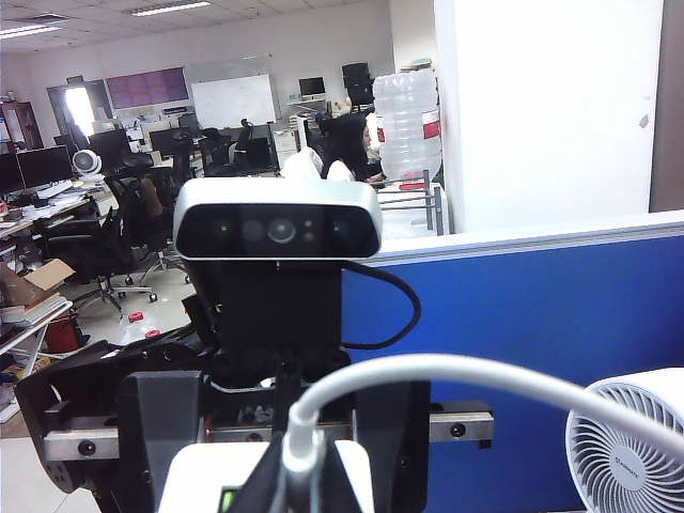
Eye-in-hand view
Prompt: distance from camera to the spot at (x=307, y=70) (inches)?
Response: 228.2 inches

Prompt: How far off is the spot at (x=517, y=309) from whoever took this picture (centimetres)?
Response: 60.9 centimetres

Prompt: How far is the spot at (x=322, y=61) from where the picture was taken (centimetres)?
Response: 577.0 centimetres

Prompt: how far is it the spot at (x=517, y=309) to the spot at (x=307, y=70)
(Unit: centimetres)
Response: 570.6 centimetres

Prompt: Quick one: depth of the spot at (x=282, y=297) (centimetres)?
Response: 19.2 centimetres

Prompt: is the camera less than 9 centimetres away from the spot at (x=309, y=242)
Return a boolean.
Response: False

